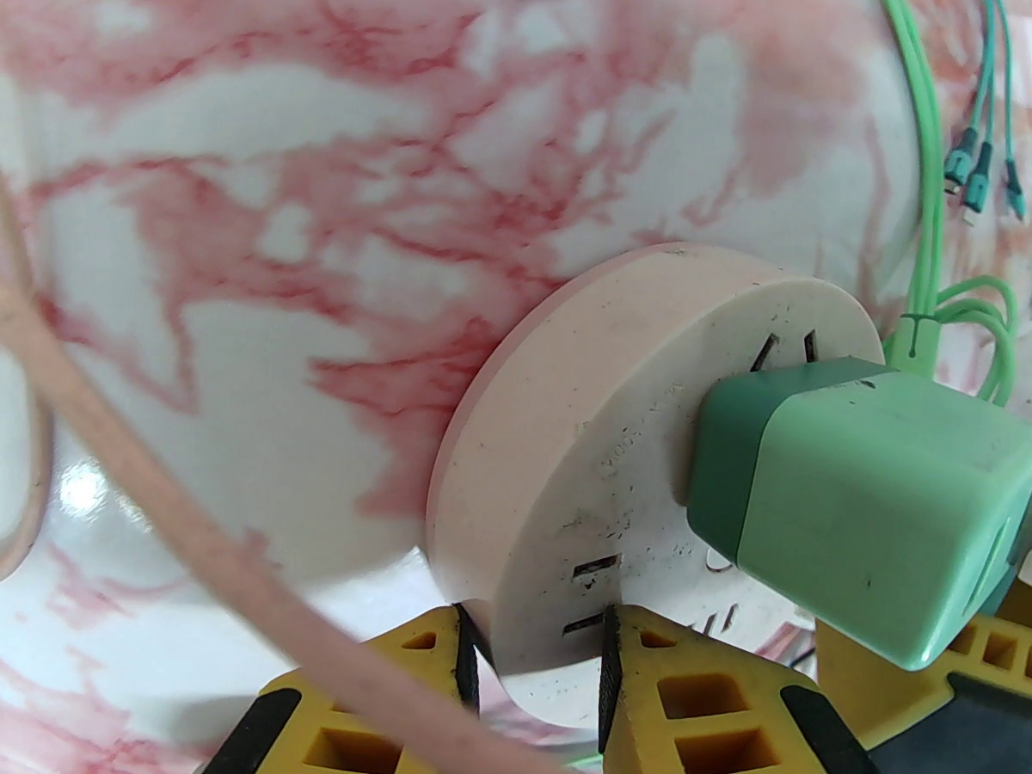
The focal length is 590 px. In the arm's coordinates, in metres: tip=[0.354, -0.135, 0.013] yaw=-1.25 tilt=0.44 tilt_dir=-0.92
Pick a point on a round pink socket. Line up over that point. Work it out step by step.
Round pink socket: at (617, 452)
Where the gripper would land: (504, 613)
Offset right in the picture: about 0.013 m
Offset up in the picture: about 0.035 m
Picture right, in the arm's axes = (cos(yaw), sin(yaw)) = (cos(-1.25), sin(-1.25)) = (0.315, -0.949)
Picture up, in the arm's axes = (-sin(yaw), cos(yaw)) = (0.949, 0.315)
Move = offset right * picture right + offset up * picture up = 0.013 * (0.315, -0.949) + 0.035 * (0.949, 0.315) = (0.037, -0.001) m
New position = tip + move = (0.354, -0.135) + (0.037, -0.001) = (0.391, -0.136) m
Length of the move = sqrt(0.037^2 + (-0.001)^2) = 0.037 m
Lined up before moving (within 0.02 m)? 0.037 >= 0.02, so no
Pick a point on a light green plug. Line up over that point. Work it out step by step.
Light green plug: at (869, 503)
Where the gripper would land: (504, 613)
Offset right in the picture: about 0.029 m
Offset up in the picture: about 0.038 m
Picture right, in the arm's axes = (cos(yaw), sin(yaw)) = (cos(-1.25), sin(-1.25)) = (0.315, -0.949)
Picture up, in the arm's axes = (-sin(yaw), cos(yaw)) = (0.949, 0.315)
Move = offset right * picture right + offset up * picture up = 0.029 * (0.315, -0.949) + 0.038 * (0.949, 0.315) = (0.045, -0.016) m
New position = tip + move = (0.354, -0.135) + (0.045, -0.016) = (0.399, -0.151) m
Length of the move = sqrt(0.045^2 + (-0.016)^2) = 0.048 m
Lined up before moving (within 0.02 m)? 0.048 >= 0.02, so no
